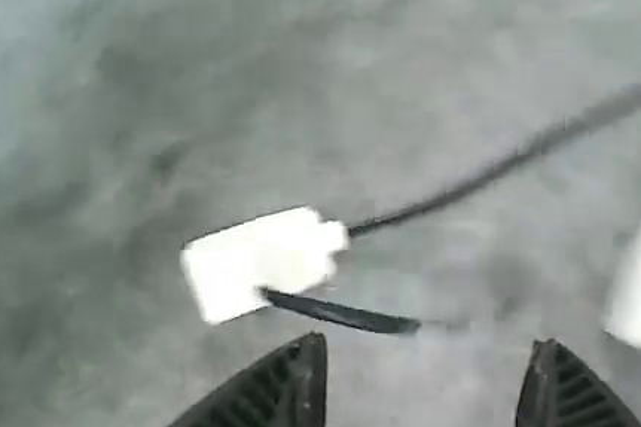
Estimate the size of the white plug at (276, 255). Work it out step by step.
True size ≈ 6.2 cm
Opposite edges: (193, 286), (345, 231)
Size in the image = √((345 - 193)² + (286 - 231)²) = 162 px
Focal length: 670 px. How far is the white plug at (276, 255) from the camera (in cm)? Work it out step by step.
Depth = focal length × true size / size in the image = 670 × 6.2 / 162 = 25.6 cm
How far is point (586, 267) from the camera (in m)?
0.274
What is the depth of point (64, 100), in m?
0.243
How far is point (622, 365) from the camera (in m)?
0.282
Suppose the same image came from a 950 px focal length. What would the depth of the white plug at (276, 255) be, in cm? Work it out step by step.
Depth = focal length × true size / size in the image = 950 × 6.2 / 162 = 36.4 cm
